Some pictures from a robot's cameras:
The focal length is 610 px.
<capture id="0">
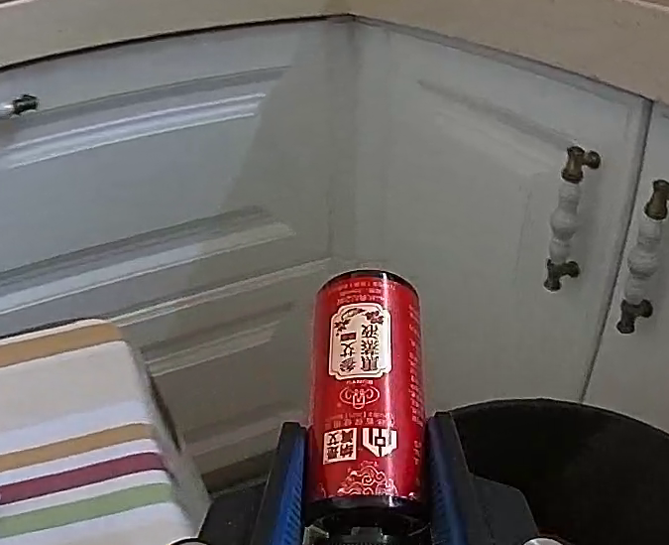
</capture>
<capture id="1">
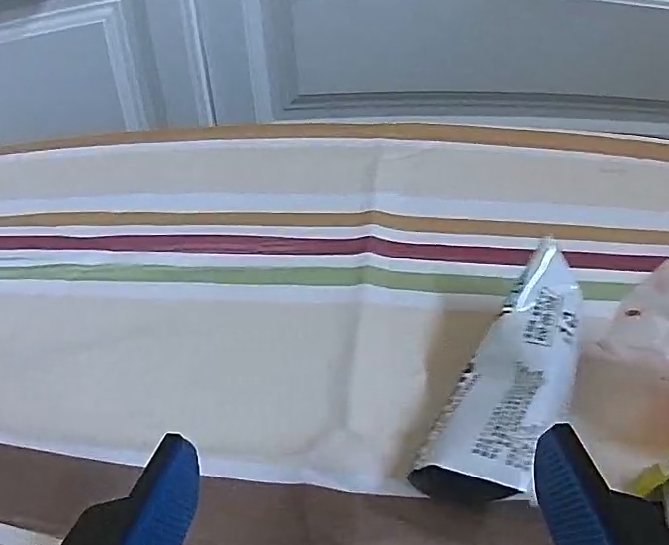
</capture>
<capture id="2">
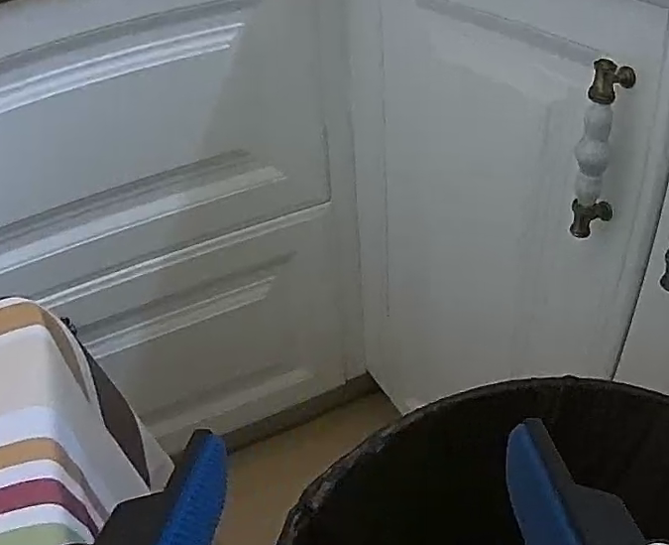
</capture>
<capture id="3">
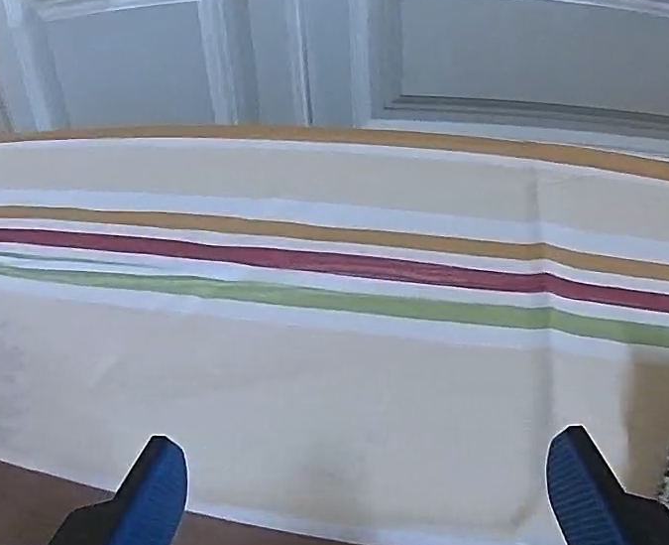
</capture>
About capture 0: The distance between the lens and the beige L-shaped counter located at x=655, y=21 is 307 mm.
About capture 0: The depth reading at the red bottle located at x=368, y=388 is 113 mm.
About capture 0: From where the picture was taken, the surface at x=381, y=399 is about 112 mm away.
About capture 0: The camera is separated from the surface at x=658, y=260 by 388 mm.
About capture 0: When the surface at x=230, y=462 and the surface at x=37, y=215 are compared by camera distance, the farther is the surface at x=230, y=462.
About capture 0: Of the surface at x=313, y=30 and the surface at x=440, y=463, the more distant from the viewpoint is the surface at x=313, y=30.
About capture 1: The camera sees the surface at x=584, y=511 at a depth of 88 mm.
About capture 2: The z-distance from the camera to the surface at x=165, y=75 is 554 mm.
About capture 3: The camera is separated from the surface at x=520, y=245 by 252 mm.
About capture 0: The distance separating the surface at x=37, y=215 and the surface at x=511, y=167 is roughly 482 mm.
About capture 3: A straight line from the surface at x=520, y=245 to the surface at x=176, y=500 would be 189 mm long.
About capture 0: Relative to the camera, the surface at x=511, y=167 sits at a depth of 506 mm.
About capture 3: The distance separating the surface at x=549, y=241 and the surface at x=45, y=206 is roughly 253 mm.
